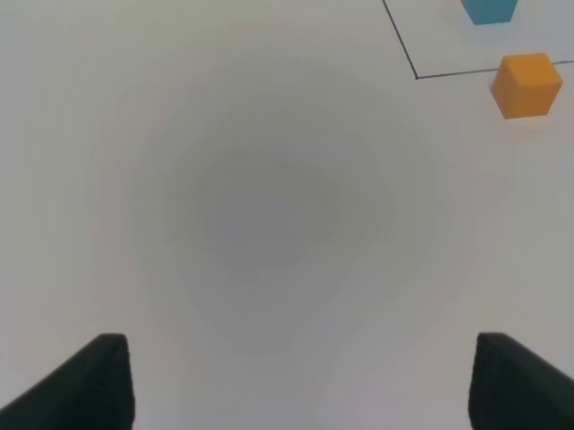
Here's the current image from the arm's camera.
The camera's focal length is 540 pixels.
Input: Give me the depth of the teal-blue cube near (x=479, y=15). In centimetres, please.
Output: 57.1
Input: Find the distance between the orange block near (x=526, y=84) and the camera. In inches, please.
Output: 18.5
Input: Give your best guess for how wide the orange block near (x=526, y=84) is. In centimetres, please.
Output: 6.0
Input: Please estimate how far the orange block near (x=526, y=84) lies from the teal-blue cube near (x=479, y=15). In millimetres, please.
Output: 139
